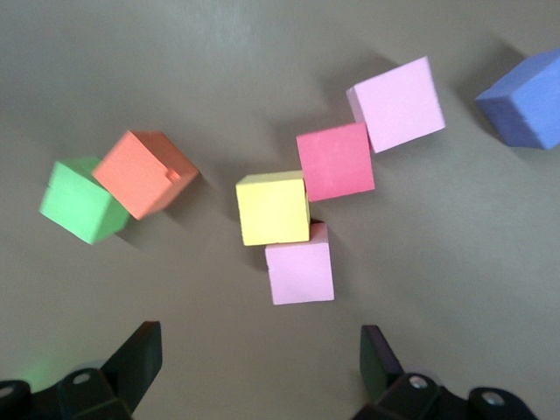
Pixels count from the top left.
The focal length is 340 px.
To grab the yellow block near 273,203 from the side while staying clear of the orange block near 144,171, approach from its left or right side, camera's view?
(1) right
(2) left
(1) right
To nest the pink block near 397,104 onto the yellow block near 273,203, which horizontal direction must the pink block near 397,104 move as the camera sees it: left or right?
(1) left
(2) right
(1) left
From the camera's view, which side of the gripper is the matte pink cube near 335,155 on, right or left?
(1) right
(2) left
(1) right
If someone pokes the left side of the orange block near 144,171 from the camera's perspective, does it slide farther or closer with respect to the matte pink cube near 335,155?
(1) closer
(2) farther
(1) closer
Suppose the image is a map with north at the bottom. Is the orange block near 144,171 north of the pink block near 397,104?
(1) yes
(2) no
(1) yes
